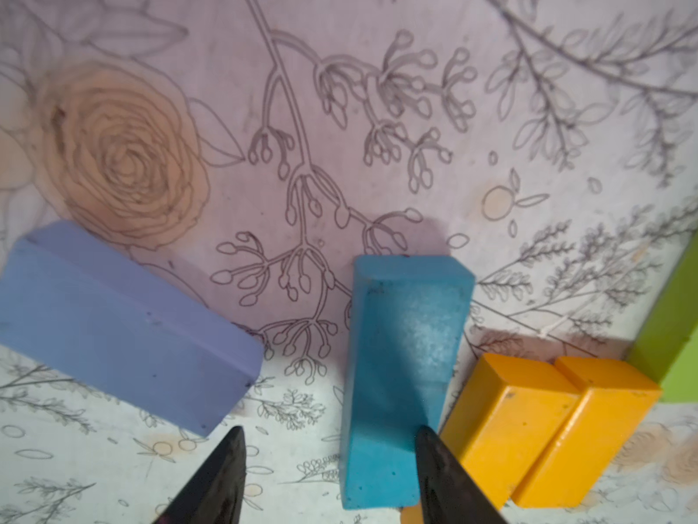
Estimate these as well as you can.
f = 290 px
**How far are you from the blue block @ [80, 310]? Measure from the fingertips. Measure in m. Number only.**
0.077

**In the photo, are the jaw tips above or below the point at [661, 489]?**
above

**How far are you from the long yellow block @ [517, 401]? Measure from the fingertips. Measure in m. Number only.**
0.058

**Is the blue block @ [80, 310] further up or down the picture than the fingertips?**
up

